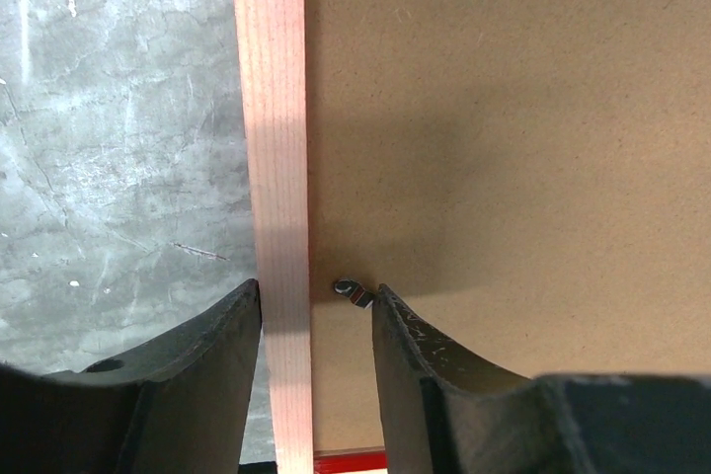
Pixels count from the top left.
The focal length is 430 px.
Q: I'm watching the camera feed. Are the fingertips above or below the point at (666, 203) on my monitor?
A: below
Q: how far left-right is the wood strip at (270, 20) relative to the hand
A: left by 0.011 m
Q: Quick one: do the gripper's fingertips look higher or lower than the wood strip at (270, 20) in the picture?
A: lower
